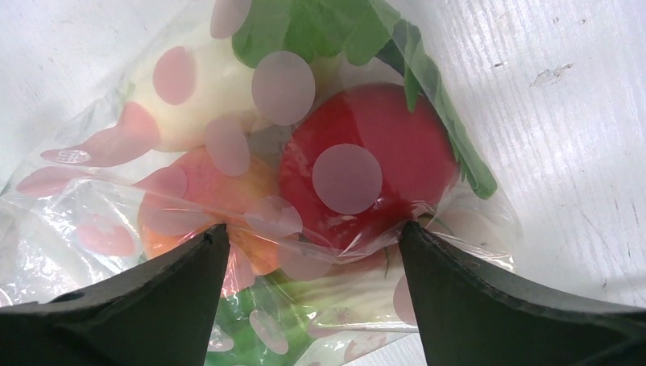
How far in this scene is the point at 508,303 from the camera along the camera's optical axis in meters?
0.07

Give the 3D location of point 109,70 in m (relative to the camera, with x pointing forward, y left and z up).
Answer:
(0.221, 0.138, 0.073)

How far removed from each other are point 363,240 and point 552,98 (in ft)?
0.39

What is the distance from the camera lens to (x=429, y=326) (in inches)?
4.46

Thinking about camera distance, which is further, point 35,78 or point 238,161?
point 35,78

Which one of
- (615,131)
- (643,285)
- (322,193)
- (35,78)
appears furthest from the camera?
(35,78)

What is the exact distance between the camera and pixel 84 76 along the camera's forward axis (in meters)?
0.23

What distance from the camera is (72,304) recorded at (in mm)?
64

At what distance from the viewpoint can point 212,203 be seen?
14.9cm

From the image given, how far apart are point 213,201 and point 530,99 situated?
0.16 meters

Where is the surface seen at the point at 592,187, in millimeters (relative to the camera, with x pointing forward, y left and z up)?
(183, -141, -2)

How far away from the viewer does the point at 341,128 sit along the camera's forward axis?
136mm

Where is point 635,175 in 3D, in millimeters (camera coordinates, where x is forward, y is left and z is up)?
(177, -157, 4)

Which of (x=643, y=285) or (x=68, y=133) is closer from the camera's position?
(x=643, y=285)

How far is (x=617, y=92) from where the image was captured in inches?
6.51

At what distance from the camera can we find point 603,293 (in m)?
0.20

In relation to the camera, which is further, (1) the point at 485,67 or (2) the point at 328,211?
(1) the point at 485,67

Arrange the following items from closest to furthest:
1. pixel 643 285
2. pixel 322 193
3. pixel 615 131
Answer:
1. pixel 322 193
2. pixel 615 131
3. pixel 643 285

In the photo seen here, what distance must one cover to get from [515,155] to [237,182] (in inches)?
5.71

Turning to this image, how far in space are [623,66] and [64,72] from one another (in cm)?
32.0

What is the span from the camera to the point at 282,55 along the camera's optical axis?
138 millimetres

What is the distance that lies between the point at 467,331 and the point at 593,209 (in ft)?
0.50
